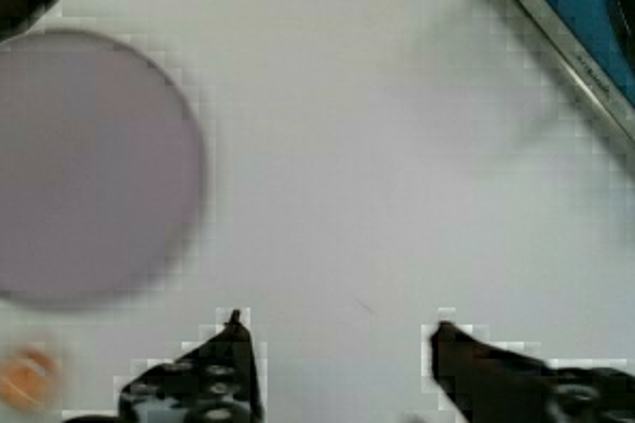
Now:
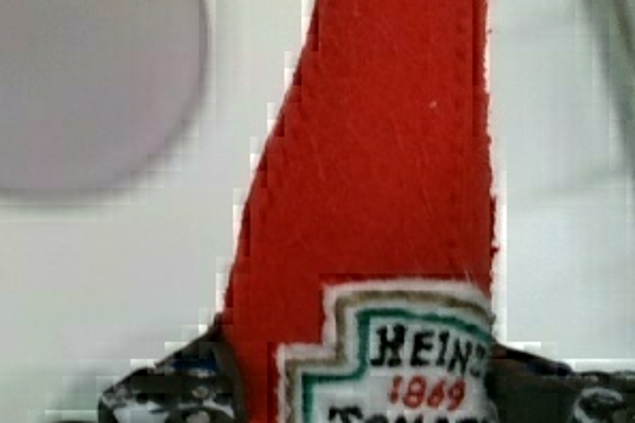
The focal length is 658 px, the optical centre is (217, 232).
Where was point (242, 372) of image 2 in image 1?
moved
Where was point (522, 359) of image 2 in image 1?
on the gripper
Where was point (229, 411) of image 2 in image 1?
on the gripper
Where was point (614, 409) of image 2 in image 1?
on the gripper
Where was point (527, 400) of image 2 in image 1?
on the gripper
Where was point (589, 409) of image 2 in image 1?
on the gripper
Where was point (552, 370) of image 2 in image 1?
on the gripper
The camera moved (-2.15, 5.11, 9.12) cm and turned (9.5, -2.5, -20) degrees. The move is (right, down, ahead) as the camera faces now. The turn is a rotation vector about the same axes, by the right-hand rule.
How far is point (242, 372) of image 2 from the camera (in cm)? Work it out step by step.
In image 1: it moved, so can't triangulate
Depth ~ 13.0 cm
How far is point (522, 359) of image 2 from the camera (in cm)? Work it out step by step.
In image 1: it moves with the camera, so can't triangulate
Depth ~ 14.0 cm
